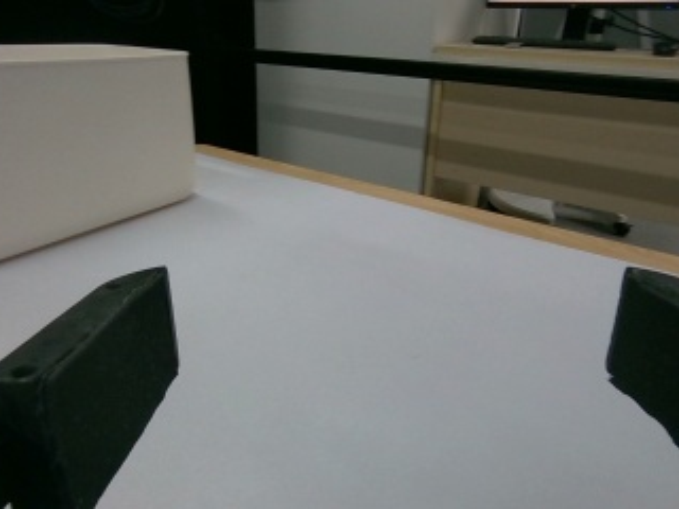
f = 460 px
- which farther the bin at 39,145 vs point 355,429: bin at 39,145
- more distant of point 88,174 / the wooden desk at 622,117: wooden desk at 622,117
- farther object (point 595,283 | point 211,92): point 211,92
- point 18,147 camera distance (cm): 34.7
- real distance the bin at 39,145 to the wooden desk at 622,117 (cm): 134.2
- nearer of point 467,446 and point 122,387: point 122,387
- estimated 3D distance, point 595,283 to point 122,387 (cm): 36.4
